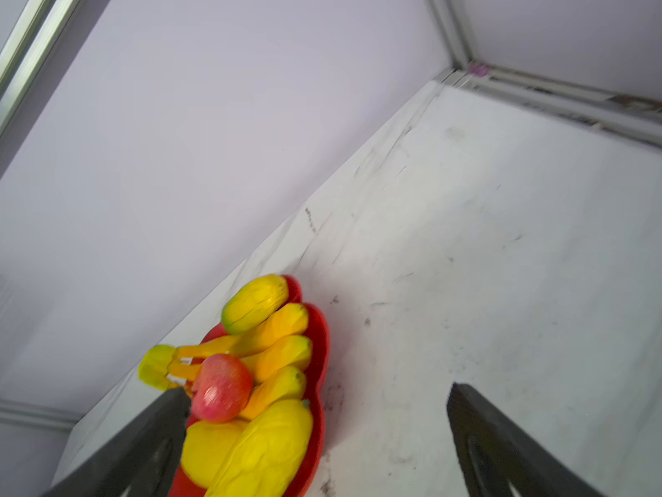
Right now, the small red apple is 8.6 inches from the gripper tips.
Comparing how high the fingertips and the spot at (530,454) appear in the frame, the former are higher.
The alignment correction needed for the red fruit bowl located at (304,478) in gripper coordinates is 0.2 inches left and 5.9 inches down.
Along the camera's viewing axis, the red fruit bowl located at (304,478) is 8.0 inches out.
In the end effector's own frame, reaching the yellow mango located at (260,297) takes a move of 2.2 inches left, 4.1 inches down and 7.3 inches forward.
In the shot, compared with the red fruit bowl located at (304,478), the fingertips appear higher.
